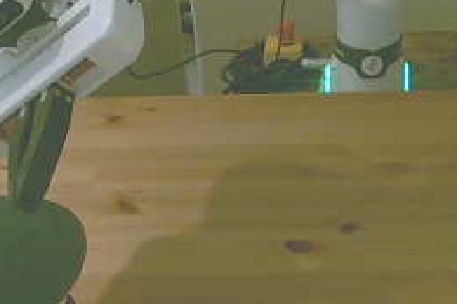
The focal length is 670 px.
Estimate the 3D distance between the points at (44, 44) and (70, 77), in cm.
5.2
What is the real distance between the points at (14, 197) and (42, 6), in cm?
17.5
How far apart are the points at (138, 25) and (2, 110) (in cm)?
13.8
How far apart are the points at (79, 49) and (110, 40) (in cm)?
2.9
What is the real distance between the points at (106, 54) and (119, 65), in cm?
1.4
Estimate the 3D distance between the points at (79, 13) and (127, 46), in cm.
7.0
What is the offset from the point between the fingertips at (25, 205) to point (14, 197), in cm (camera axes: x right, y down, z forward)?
-0.4, -0.7, -0.8
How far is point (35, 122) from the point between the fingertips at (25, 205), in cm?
6.7
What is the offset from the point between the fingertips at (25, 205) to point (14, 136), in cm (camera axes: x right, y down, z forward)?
-2.3, -5.1, 4.0
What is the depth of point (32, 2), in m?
0.560
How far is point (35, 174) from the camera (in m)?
0.492
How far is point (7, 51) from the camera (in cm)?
58.5
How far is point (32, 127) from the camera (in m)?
0.514
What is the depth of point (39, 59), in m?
0.548
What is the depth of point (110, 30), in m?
0.494
